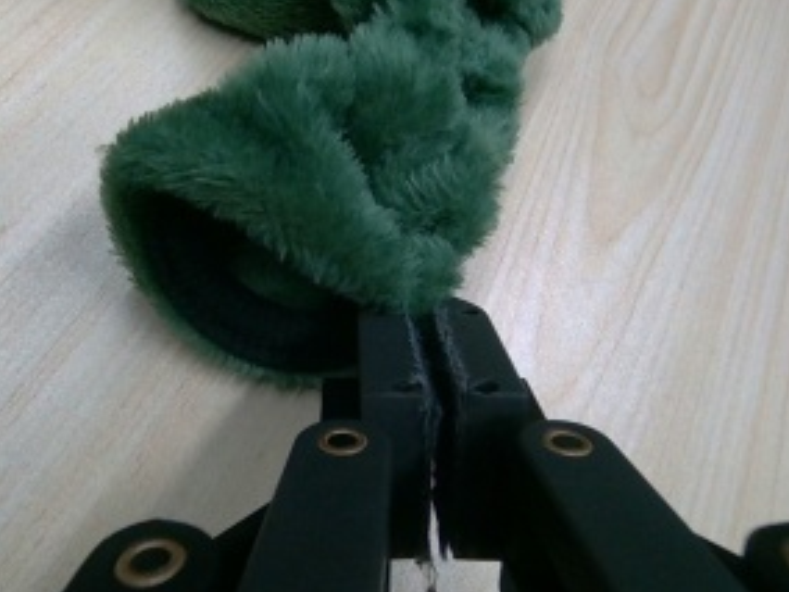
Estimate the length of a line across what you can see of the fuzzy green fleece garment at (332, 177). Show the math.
Actual size ~ 5.8 cm
Endpoints: (104, 177), (498, 177)
Size in pixels = 498 - 104 = 394 px
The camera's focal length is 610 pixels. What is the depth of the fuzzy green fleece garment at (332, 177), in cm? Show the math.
Distance = focal length * actual size / size in pixels = 610 * 5.8 / 394 = 9.0 cm
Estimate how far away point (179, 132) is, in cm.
7.9
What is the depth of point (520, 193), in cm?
13.8
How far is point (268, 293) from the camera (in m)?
0.094
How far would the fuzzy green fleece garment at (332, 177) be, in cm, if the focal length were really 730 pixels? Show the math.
Distance = focal length * actual size / size in pixels = 730 * 5.8 / 394 = 10.7 cm
